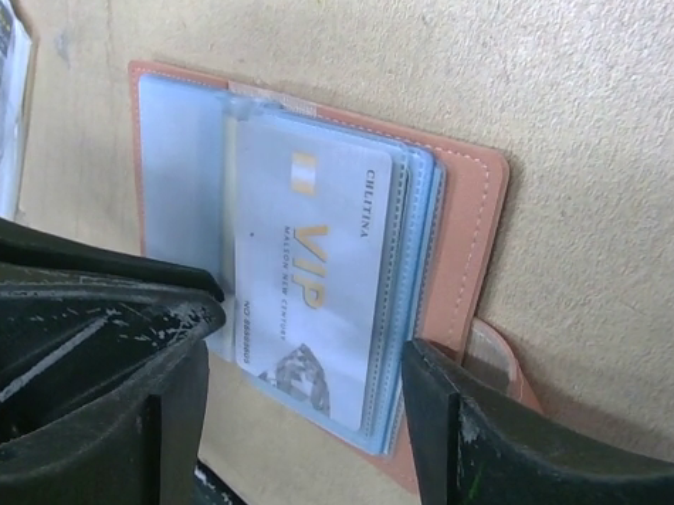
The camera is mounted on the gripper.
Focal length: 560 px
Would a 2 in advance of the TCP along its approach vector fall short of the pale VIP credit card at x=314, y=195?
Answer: nope
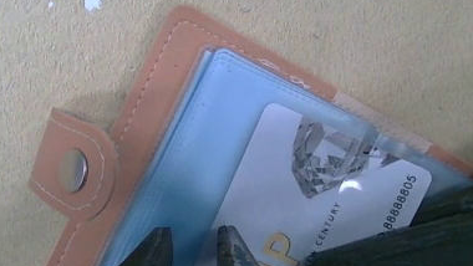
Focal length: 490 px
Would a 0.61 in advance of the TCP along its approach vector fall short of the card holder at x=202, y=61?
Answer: yep
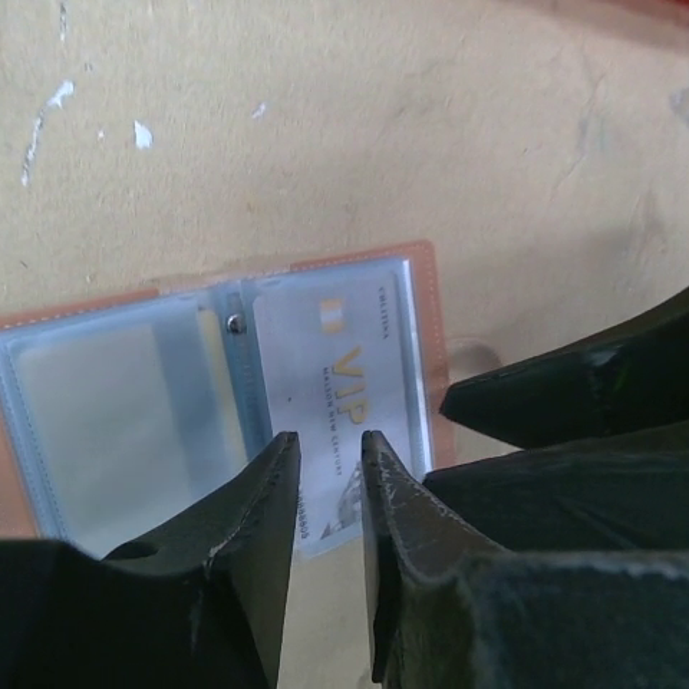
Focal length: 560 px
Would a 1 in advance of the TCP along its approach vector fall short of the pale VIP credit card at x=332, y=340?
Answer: yep
